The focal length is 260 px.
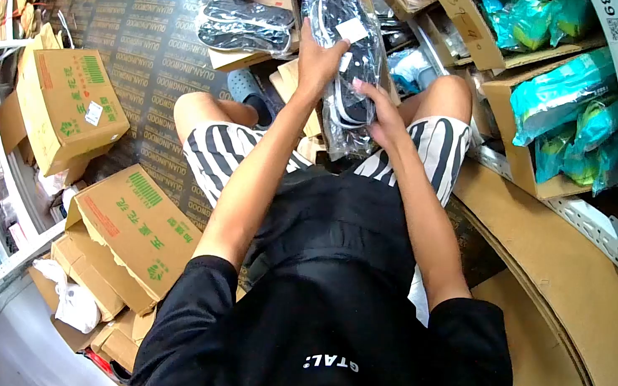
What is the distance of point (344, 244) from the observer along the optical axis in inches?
18.62

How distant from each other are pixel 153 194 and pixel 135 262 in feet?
1.312

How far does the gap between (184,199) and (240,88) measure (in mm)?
606

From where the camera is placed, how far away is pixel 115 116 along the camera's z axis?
0.948 m

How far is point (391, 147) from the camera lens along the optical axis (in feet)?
1.353

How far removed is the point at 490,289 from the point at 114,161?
218.8cm

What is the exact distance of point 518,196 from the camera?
43.4 cm

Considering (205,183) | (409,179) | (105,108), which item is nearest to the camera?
(409,179)

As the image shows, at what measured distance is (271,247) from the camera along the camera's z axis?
1.593 ft

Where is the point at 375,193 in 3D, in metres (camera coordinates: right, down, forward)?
(0.130, 0.001, 0.492)

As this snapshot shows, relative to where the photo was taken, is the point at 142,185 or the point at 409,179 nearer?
the point at 409,179

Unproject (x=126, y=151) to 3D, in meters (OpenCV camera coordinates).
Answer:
(-0.952, -0.210, 1.089)

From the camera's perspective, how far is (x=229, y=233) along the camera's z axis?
0.336 metres

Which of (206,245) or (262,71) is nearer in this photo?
(206,245)

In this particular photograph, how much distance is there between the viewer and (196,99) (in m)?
0.461

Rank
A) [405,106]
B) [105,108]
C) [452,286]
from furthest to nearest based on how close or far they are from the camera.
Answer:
[105,108], [405,106], [452,286]

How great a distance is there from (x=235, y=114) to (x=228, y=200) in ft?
1.071

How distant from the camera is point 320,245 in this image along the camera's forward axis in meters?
0.474

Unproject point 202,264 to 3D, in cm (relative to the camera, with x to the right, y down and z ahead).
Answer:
(-13.4, 9.1, 29.7)

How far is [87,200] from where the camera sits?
75.0 centimetres

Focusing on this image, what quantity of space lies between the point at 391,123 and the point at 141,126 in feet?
3.867

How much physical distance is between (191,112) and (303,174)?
0.872 feet
